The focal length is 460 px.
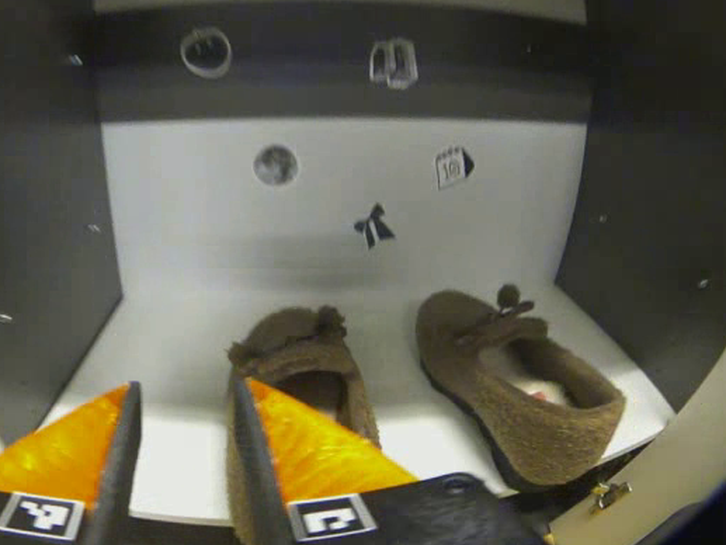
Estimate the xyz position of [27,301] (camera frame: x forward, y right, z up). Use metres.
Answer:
(0.221, -0.202, -0.030)

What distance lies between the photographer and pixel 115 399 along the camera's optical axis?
12.2cm

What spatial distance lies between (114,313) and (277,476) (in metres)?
0.372

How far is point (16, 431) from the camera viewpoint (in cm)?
20.2

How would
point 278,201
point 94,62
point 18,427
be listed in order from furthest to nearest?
point 278,201, point 94,62, point 18,427

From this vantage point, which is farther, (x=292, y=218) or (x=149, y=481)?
(x=292, y=218)

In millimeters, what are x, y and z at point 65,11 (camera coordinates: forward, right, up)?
(213, -198, 209)

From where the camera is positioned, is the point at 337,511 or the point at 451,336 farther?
the point at 451,336

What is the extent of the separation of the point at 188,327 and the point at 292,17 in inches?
13.39

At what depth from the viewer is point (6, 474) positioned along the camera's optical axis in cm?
6.9

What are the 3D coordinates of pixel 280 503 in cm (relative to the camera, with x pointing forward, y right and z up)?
(8.0, -1.2, -5.4)

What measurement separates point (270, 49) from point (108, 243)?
246 mm

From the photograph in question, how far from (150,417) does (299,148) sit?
284mm

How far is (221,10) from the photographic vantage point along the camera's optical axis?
294 millimetres

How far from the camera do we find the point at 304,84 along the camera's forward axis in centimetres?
34.7

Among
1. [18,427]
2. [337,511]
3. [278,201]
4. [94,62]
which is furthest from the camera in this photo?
[278,201]

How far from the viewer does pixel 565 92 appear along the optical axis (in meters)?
0.424

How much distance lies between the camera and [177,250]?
1.292ft

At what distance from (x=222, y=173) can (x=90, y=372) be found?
23.2cm

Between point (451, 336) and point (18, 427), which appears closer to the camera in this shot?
point (18, 427)

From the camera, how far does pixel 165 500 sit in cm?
24.2

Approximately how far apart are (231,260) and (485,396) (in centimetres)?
26.6

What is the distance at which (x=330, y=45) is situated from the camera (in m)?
0.336
